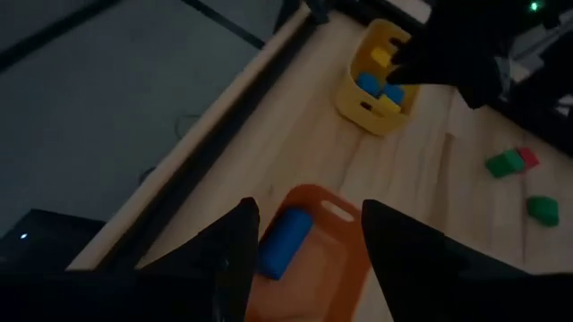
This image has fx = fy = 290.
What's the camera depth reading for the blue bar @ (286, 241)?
Close to 25.3 centimetres.

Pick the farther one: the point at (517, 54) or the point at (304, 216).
That would be the point at (517, 54).

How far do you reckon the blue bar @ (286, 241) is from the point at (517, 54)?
Close to 56.6 centimetres.

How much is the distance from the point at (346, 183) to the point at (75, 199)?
It's about 107.6 centimetres.

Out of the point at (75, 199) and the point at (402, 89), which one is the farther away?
The point at (75, 199), it's more distant.

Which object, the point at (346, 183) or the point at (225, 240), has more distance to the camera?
The point at (346, 183), it's more distant.

